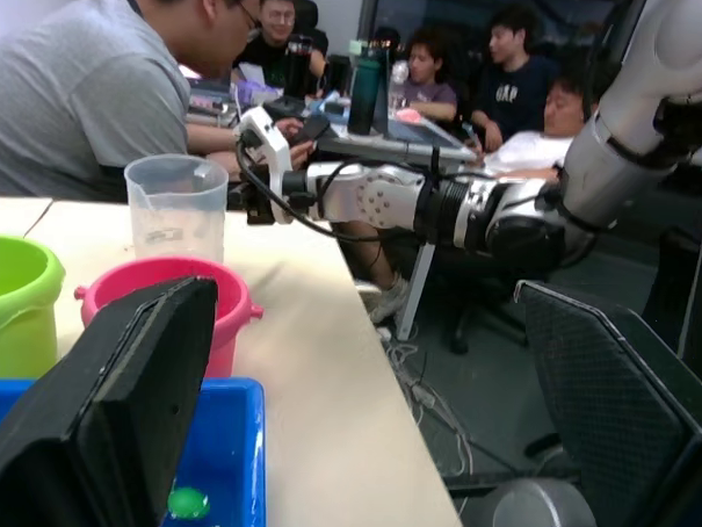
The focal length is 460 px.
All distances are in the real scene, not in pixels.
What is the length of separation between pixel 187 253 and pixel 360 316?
0.632 feet

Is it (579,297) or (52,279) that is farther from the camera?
(52,279)

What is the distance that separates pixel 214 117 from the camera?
3.924 feet

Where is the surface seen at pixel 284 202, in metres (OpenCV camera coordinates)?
(-0.070, -0.063, 0.476)

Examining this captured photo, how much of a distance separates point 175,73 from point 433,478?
779 millimetres

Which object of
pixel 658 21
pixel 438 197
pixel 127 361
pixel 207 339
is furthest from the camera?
pixel 438 197

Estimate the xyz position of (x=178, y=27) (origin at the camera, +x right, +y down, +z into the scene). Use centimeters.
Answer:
(-33.2, -45.2, 86.9)

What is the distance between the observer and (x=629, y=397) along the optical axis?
0.06 metres

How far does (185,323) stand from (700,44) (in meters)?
0.30

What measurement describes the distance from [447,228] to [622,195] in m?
0.15

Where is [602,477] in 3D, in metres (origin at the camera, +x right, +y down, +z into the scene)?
(0.039, 0.033, 0.069)

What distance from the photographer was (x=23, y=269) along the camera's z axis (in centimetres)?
36.9

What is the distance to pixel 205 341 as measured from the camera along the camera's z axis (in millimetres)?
90

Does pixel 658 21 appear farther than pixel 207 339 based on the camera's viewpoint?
Yes

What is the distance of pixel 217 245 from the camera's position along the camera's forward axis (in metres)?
0.49

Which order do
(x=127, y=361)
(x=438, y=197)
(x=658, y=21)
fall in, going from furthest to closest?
1. (x=438, y=197)
2. (x=658, y=21)
3. (x=127, y=361)

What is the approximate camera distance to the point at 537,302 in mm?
92

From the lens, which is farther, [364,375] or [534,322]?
[364,375]

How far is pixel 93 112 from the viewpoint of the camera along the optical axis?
757mm

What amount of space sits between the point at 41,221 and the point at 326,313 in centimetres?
45.9

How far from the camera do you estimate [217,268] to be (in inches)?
14.93

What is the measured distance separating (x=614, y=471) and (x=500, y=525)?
0.37 m

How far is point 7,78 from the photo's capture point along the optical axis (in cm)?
75.1
